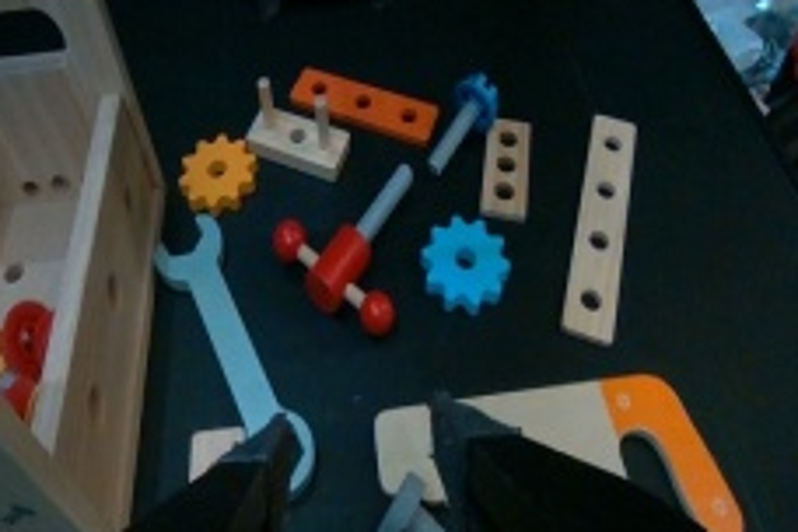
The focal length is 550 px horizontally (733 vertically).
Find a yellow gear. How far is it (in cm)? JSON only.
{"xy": [218, 166], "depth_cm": 39.2}
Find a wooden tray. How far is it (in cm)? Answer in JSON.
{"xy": [8, 243], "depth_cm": 35.6}
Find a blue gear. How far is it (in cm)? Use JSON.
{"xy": [463, 257], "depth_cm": 35.2}
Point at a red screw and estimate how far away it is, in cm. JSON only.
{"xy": [351, 264], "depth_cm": 32.8}
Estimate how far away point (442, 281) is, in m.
0.337
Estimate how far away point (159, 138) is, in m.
0.416
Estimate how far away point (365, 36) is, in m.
0.464
